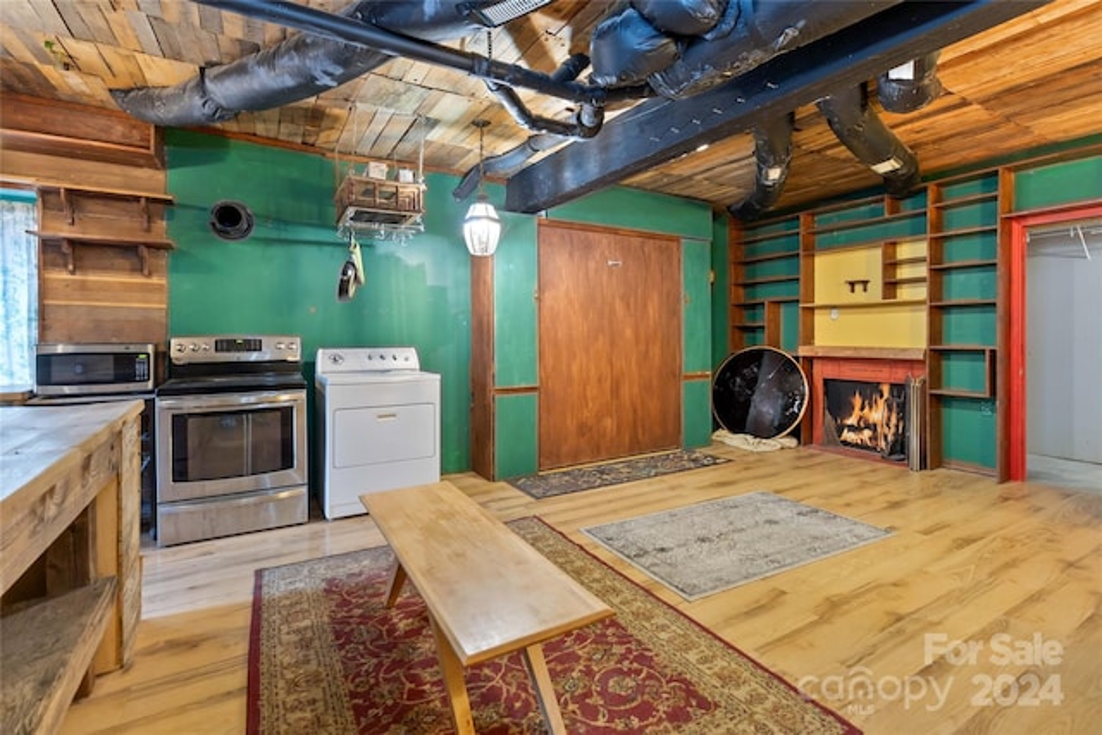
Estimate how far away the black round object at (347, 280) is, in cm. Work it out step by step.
Edge pixels: (350, 259), (346, 301)
Actual span ≈ 29.4 cm
Span in the image = √((350 - 346)² + (301 - 259)²) = 42 px
Focal length ≈ 510 px
Distance from the camera = focal length × actual span / span in the image = 510 × 29.4 / 42 = 357.0 cm
